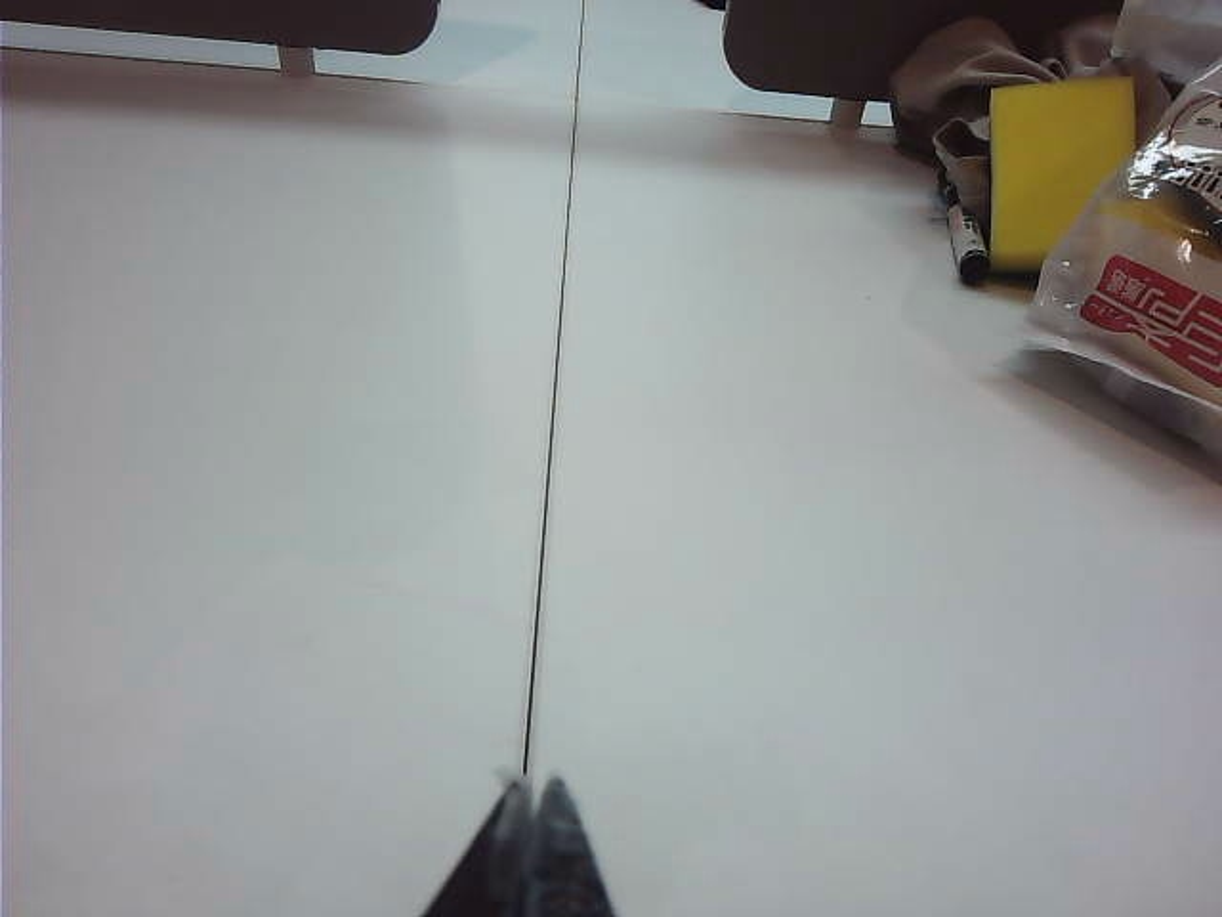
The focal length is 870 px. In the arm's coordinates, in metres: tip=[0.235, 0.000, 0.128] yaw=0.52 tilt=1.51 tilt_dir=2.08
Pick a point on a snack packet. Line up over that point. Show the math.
Snack packet: pixel (1127, 304)
Going straight down, the gripper lands: below the picture
Offset right in the picture ≈ 0.216 m
Offset up in the picture ≈ 0.277 m
Picture right, in the arm's axes = (cos(yaw), sin(yaw)) = (cos(0.52), sin(0.52)) = (0.868, 0.497)
Picture up, in the arm's axes = (-sin(yaw), cos(yaw)) = (-0.497, 0.868)
Move = offset right · picture right + offset up · picture up = 0.216 · (0.868, 0.497) + 0.277 · (-0.497, 0.868) = (0.050, 0.348) m
Goal = tip + move = (0.235, 0.000) + (0.050, 0.348) = (0.285, 0.348) m
Distance to move = √(0.050² + 0.348²) = 0.352 m
Lined up before moving (within 0.02 m)? 0.352 ≥ 0.02, so no
